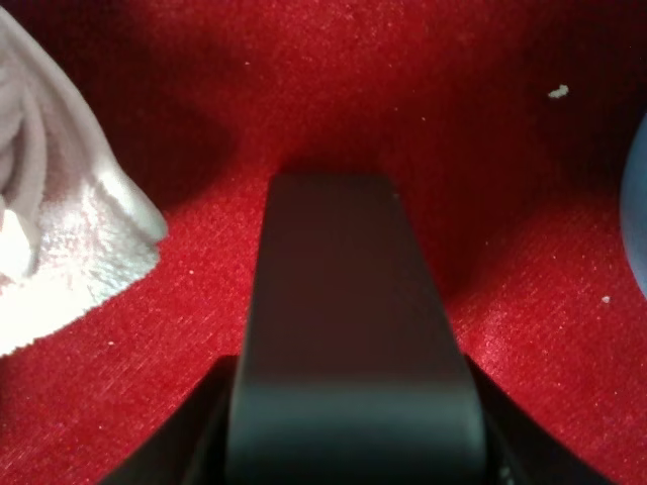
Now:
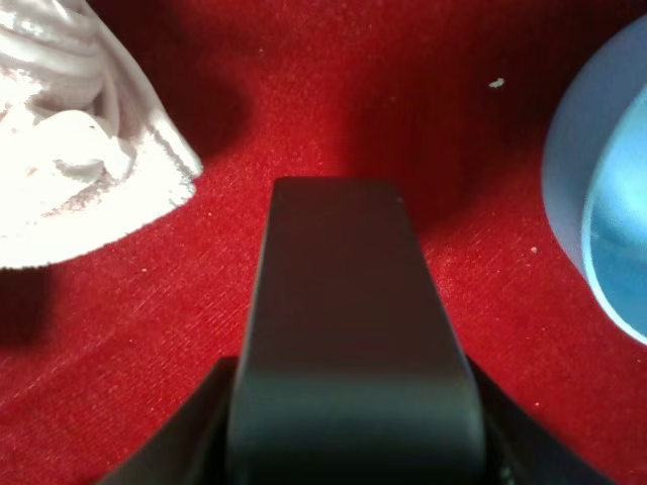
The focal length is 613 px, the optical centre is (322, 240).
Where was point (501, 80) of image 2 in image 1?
[565, 87]
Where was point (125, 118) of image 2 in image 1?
[61, 164]
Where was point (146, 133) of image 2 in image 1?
[85, 187]
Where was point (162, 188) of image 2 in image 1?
[112, 261]
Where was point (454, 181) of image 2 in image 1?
[503, 219]
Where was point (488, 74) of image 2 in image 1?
[548, 80]
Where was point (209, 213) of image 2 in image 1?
[191, 271]
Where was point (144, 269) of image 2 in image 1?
[110, 342]
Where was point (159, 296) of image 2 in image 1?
[132, 373]
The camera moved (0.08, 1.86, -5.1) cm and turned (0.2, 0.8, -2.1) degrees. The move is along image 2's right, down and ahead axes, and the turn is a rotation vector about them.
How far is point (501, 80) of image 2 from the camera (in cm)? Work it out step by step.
Match in image 1: (565, 87)
Lens distortion: small
Without the rotation = (565, 87) rotated by (-0.2, -0.8, 2.1) degrees = (560, 99)
Disparity in x = 560 - 501 = 59 px
Pixels from centre = 560 - 322 = 238 px
Depth = (focal length * move right - pixels from centre * move ahead) / disparity = (613 * 0.08 - 238 * (-5.1)) / 59 = (49.04 - (-1213.8)) / 59 = 1262.84 / 59 = 21.4 cm
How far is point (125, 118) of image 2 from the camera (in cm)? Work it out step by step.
Match in image 1: (61, 164)
Lens distortion: small
Without the rotation = (61, 164) rotated by (-0.2, -0.8, 2.1) degrees = (54, 156)
Disparity in x = 54 - 125 = -71 px
Pixels from centre = 54 - 322 = -268 px
Depth = (focal length * move right - pixels from centre * move ahead) / disparity = (613 * 0.08 - (-268) * (-5.1)) / (-71) = (49.04 - 1366.8) / (-71) = -1317.76 / (-71) = 18.6 cm
